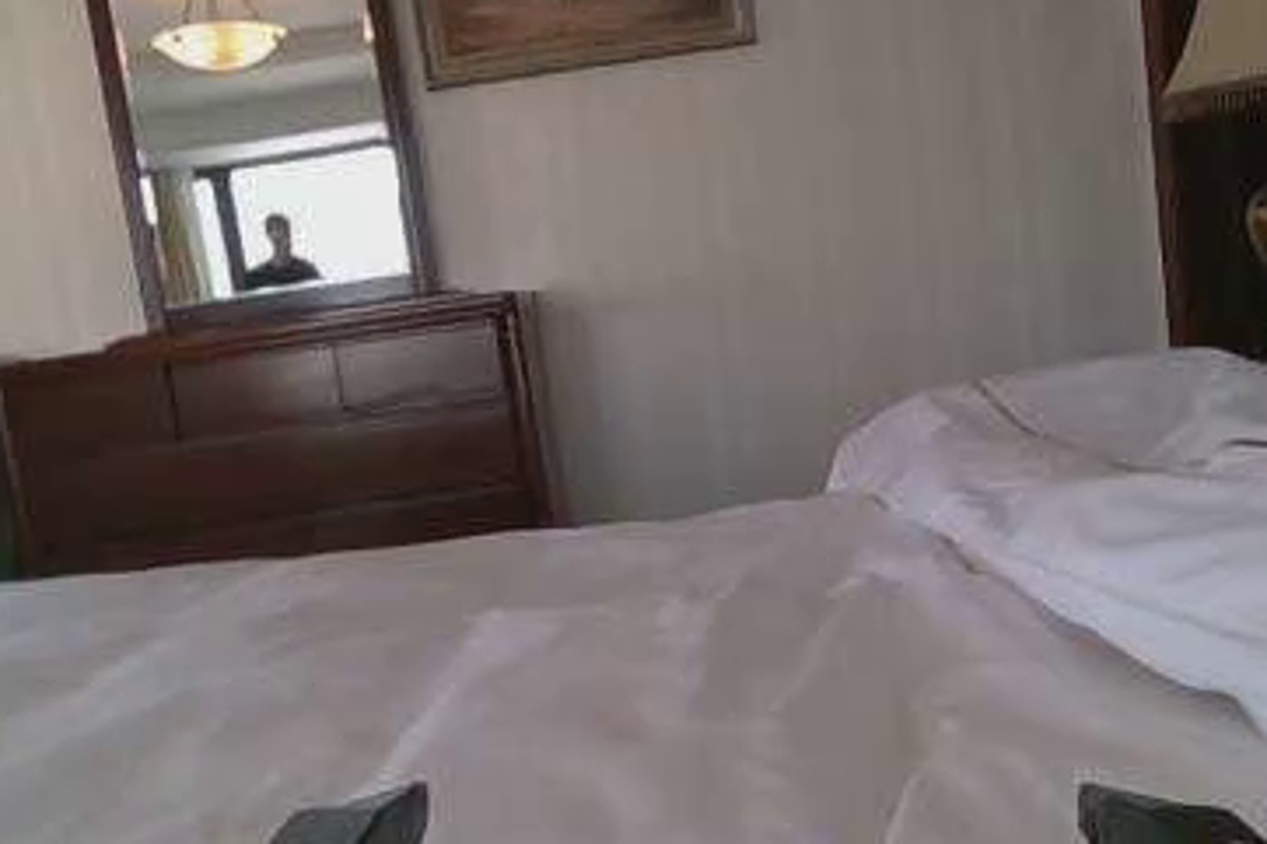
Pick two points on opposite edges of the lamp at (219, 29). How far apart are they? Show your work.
Physical span ≈ 21.4 cm
Endpoints: (183, 4), (260, 59)
Span in the image = √((260 - 183)² + (59 - 4)²) = 95 px
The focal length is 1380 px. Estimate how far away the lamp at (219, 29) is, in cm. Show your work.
Depth = focal length · physical span / span in the image = 1380 · 21.4 / 95 = 310.9 cm
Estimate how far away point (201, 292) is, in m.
3.279
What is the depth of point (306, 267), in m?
3.286
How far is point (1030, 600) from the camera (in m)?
0.885
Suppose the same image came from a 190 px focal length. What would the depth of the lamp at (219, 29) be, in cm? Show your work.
Depth = focal length · physical span / span in the image = 190 · 21.4 / 95 = 42.8 cm
